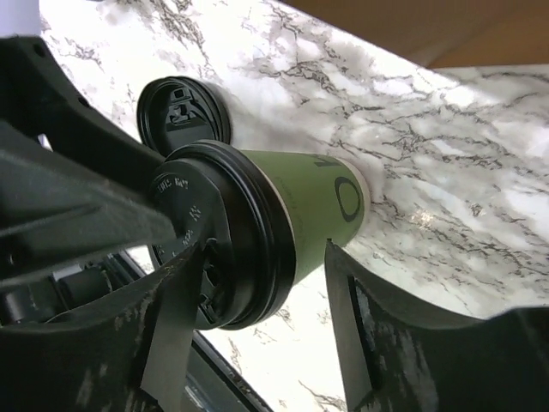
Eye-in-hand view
depth to point column 533, row 148 = 16.7 centimetres
point column 409, row 362 compared to point column 152, row 64, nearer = point column 409, row 362
depth of point column 112, row 331 = 6.8 centimetres
estimated depth of point column 377, row 238 = 23.0 centimetres
closer to camera (point column 392, row 93 vs point column 99, row 370) = point column 99, row 370
dist point column 377, row 238 to point column 112, row 331 = 19.2 centimetres
spatial distance point column 99, row 370 to point column 409, row 362 = 5.6 centimetres
range point column 392, row 93 to point column 533, row 148 = 8.0 centimetres
